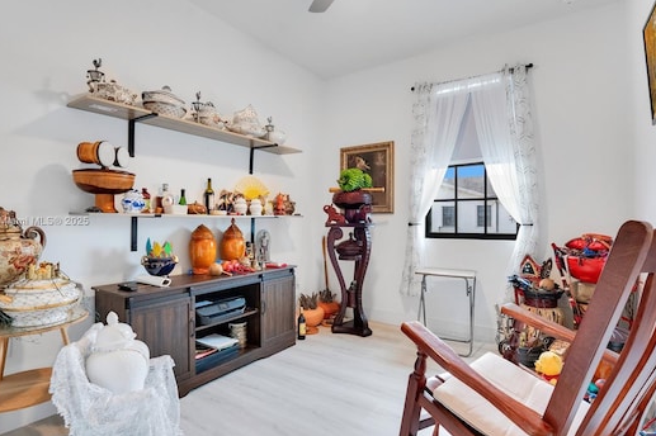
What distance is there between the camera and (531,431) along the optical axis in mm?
763

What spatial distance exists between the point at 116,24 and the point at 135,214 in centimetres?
135

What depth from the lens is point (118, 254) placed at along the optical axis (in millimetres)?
2360

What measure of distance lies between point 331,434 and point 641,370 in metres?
1.49

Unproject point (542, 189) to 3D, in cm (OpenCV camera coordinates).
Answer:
(191, -25, 297)

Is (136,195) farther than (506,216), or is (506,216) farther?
(506,216)

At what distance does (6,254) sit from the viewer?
1575 mm

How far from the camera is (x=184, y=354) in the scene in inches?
88.7

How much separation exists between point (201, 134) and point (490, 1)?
262 centimetres

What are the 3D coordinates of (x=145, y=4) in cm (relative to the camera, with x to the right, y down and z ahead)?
(-136, -159, 254)

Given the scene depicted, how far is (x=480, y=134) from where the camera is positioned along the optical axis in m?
3.20

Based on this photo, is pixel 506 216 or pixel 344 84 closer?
pixel 506 216

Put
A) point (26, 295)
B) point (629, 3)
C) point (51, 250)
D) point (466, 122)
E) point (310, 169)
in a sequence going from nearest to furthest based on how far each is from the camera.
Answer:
point (26, 295), point (51, 250), point (629, 3), point (466, 122), point (310, 169)

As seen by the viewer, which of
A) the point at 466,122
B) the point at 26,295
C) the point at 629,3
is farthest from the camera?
the point at 466,122

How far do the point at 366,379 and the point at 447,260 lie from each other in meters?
1.56

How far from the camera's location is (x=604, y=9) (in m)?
2.75

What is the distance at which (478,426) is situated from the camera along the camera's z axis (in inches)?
40.7

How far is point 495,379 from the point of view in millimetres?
1290

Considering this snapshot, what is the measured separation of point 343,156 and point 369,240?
4.05ft

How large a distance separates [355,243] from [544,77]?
7.48 feet

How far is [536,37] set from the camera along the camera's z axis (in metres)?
3.03

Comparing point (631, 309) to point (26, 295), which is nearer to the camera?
point (26, 295)

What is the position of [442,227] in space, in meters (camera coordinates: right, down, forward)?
(1.21, 0.10, 3.54)
